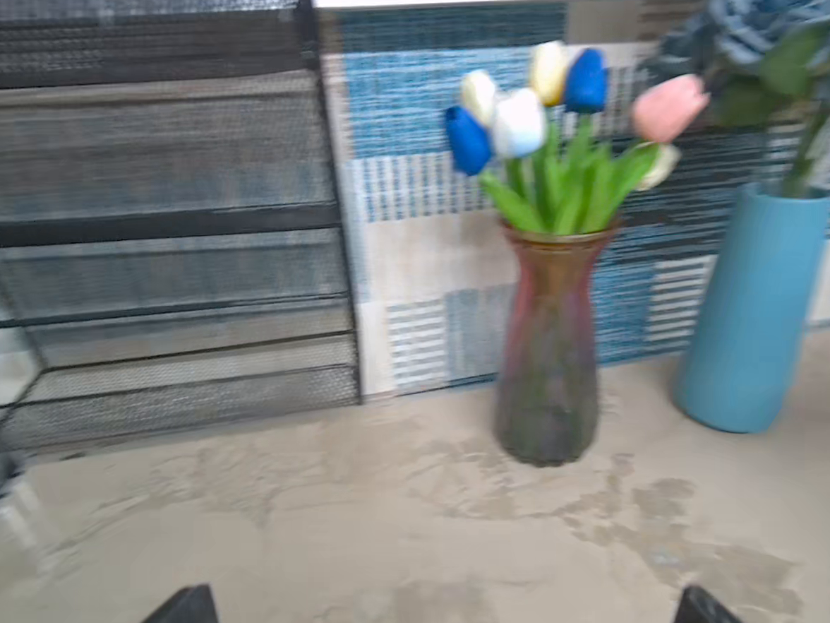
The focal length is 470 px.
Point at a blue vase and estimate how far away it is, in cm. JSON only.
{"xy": [736, 372], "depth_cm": 44.9}
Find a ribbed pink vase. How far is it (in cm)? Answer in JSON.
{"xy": [548, 378], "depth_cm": 41.4}
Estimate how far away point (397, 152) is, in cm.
47.5
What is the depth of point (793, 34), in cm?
30.0
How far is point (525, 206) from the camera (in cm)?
35.3
